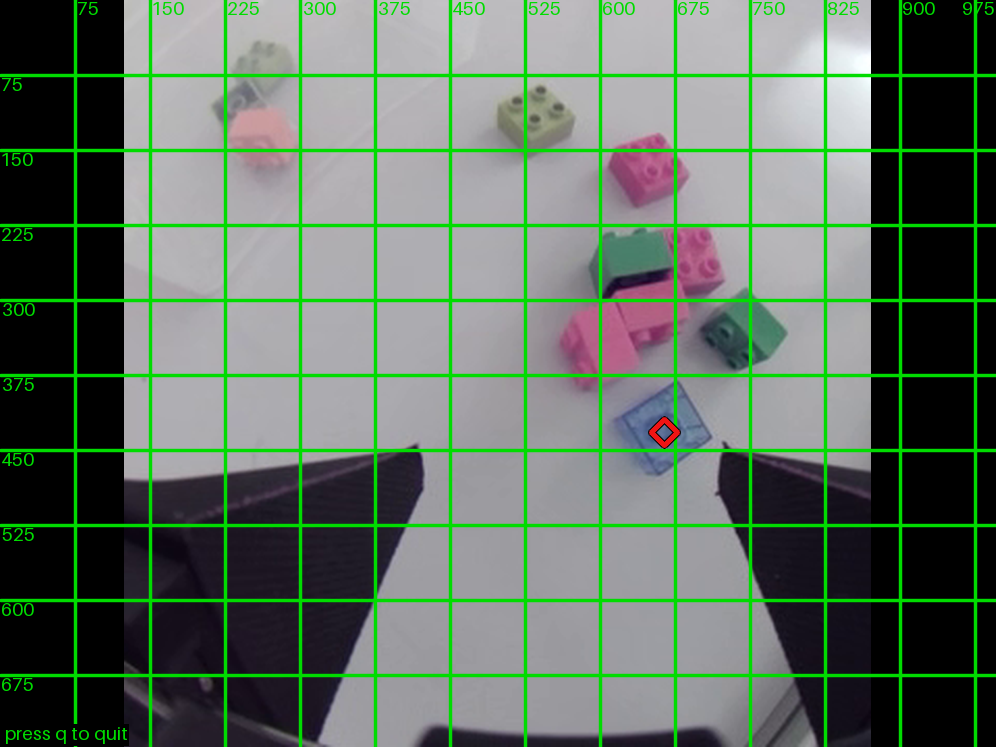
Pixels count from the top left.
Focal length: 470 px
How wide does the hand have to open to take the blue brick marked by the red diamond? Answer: approximately 0.035 m
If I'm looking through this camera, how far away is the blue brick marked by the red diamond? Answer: approximately 0.200 m
